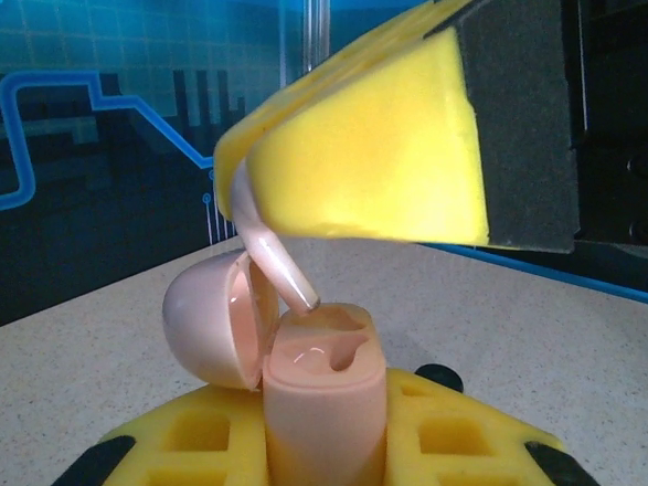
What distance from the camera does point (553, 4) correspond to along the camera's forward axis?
76mm

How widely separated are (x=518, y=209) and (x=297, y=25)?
863 mm

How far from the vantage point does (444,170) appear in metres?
0.067

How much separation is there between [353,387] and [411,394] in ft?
0.070

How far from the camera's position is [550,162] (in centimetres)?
8.1

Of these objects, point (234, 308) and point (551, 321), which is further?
point (551, 321)

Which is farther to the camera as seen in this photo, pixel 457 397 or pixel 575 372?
pixel 575 372

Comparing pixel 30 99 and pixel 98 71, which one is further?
pixel 98 71

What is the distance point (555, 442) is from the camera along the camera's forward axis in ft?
0.202

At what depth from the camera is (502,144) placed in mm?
72

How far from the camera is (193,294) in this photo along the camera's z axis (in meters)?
0.067

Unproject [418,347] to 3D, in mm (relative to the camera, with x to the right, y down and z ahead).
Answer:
(111, 122, 503)

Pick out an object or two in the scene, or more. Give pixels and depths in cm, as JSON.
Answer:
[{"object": "domed lid", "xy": [206, 319], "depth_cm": 6.3}, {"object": "smooth whitish-pink earbud", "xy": [273, 253], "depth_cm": 7.8}]

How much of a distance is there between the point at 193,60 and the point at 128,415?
1.706 ft

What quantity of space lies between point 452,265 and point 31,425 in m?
0.592

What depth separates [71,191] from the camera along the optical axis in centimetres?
55.9

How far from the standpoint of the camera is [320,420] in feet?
0.199

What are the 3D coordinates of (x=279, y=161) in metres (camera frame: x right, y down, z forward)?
(-0.007, -0.013, 0.067)
